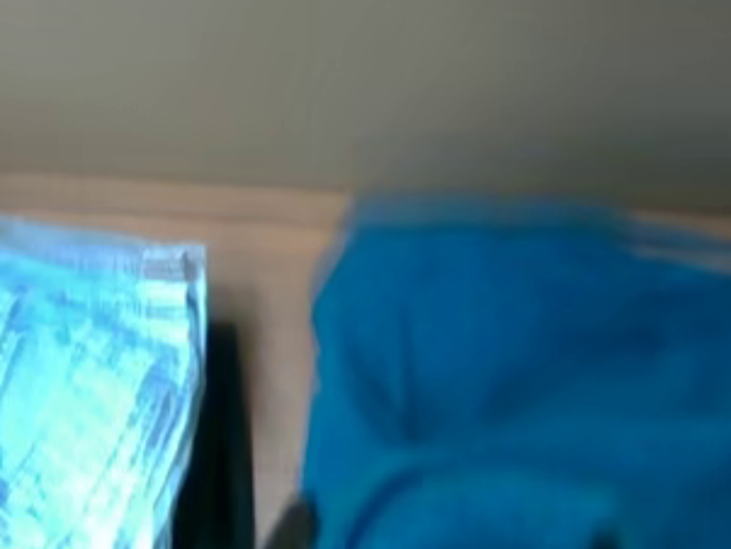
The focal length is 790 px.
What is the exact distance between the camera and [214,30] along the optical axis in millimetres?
415

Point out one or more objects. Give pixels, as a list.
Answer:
- blue shirt (664, 402)

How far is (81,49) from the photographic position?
43.7 cm

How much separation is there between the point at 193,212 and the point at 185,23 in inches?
6.97

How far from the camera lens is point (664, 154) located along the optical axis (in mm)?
503

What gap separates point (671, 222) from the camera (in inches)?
22.37

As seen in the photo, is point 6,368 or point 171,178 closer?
point 6,368

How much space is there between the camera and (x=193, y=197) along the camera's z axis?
565mm

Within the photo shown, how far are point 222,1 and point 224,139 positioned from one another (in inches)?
5.22

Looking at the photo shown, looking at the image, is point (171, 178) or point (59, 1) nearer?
point (59, 1)

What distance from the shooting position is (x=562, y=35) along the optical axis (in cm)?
40.4

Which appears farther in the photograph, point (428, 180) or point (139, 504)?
point (428, 180)

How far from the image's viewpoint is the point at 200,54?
43.5 centimetres

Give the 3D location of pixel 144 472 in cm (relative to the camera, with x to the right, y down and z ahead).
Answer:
(-11.6, 10.3, 41.2)

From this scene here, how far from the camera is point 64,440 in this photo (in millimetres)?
410

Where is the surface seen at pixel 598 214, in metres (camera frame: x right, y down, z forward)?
(0.170, -0.044, 0.580)

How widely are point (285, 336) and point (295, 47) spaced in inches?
7.57
